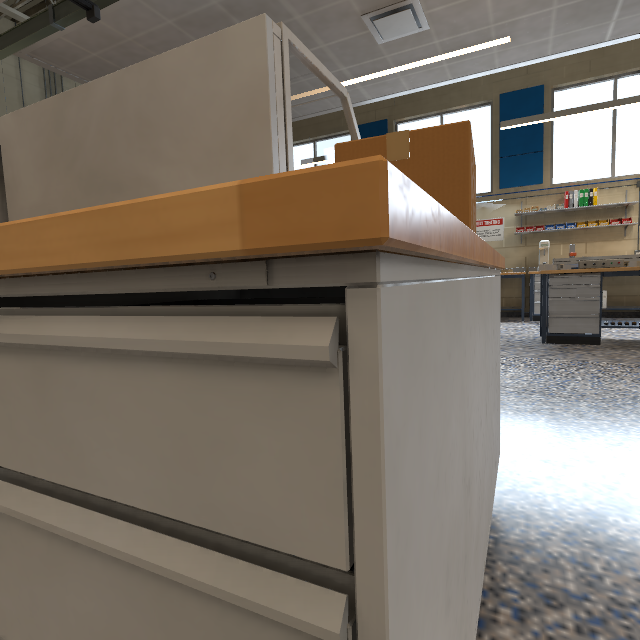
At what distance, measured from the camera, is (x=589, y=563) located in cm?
122.9

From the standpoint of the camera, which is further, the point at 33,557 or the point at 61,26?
the point at 61,26

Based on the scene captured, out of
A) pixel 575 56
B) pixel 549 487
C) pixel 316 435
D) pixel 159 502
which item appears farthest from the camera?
pixel 575 56

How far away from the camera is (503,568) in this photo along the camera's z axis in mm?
1222

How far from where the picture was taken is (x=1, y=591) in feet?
1.74

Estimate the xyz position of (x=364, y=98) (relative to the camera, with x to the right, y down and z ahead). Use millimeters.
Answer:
(688, -3423, 6314)

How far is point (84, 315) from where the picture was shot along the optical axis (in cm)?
41.9

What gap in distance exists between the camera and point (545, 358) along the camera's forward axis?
4184 millimetres

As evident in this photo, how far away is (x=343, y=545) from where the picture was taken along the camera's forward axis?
0.29 m

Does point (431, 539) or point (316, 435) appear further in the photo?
point (431, 539)

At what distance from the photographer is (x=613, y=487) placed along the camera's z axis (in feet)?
5.42

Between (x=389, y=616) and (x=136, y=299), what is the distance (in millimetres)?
817

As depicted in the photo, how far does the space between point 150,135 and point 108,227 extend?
3.224 ft

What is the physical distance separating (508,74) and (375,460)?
9.65 metres

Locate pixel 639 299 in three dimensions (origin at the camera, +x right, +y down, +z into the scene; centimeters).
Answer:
(570.5, -36.6, 729.6)

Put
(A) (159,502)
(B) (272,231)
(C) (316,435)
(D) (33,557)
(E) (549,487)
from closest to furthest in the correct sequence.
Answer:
1. (B) (272,231)
2. (C) (316,435)
3. (A) (159,502)
4. (D) (33,557)
5. (E) (549,487)

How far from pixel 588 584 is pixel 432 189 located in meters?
1.18

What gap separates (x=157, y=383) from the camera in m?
0.36

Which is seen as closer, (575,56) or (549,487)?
(549,487)

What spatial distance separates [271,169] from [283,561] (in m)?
0.86

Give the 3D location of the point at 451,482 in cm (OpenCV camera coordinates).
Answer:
(17.4, 21.5, 54.0)

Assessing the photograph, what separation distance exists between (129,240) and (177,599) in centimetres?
32.7

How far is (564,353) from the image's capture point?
4402 mm
